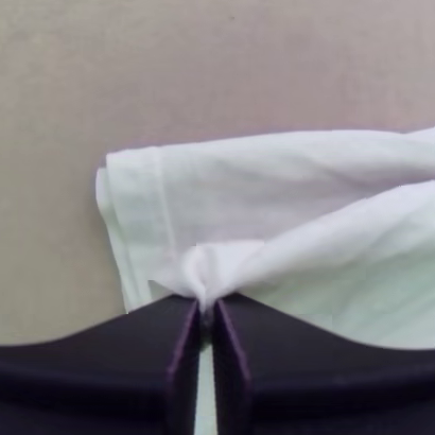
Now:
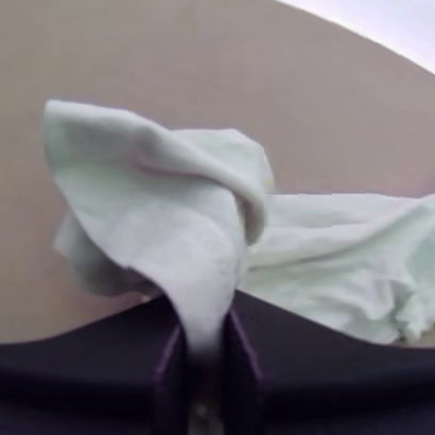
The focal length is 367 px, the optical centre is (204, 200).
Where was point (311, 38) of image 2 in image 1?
out of view
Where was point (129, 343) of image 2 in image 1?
on the gripper
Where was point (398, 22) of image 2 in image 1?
out of view
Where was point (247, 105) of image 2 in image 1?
out of view
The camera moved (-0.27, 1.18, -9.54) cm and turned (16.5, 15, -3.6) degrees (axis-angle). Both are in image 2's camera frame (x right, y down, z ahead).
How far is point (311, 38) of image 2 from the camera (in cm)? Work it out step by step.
Same point in image 1: out of view, so can't triangulate
Estimated depth ≈ 38.0 cm
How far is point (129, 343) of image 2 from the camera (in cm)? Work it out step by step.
Same point in image 1: it moves with the camera, so can't triangulate
Estimated depth ≈ 5.8 cm
